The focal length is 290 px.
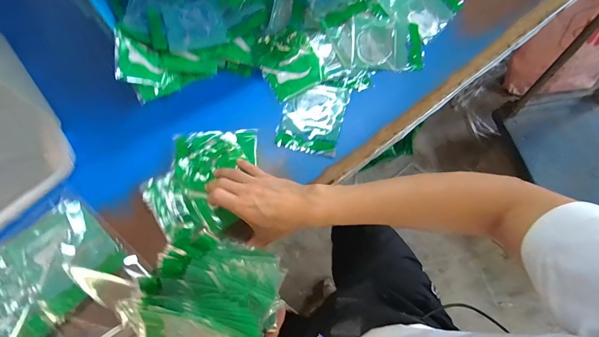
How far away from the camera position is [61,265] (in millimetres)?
407

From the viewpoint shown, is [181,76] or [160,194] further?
[181,76]

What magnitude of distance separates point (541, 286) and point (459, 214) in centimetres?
9.5

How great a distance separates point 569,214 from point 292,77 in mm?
430

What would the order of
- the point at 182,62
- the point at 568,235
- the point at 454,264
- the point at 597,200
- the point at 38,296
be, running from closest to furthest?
the point at 568,235 → the point at 38,296 → the point at 182,62 → the point at 454,264 → the point at 597,200

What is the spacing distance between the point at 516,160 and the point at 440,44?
966 millimetres

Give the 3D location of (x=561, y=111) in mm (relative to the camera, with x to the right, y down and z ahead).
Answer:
(1090, -237, 1224)

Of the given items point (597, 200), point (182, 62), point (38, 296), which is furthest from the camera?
point (597, 200)

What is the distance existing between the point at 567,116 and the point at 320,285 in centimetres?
123.5

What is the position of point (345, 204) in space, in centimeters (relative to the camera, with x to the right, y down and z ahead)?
(5.8, 4.6, 37.4)

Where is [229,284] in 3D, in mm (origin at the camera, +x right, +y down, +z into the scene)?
(-80, 132, 337)

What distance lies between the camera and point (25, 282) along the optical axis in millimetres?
394

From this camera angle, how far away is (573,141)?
1220 millimetres

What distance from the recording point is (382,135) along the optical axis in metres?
0.504

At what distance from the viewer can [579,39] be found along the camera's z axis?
105.1 centimetres

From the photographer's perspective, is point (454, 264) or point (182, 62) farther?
point (454, 264)

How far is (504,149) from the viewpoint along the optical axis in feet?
4.195

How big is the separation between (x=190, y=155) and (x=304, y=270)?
0.793 metres

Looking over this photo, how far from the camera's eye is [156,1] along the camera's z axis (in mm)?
560

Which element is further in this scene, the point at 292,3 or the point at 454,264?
the point at 454,264

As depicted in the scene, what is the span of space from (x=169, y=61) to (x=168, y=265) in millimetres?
374

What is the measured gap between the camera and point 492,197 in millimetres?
322

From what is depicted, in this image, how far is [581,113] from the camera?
120.7 cm
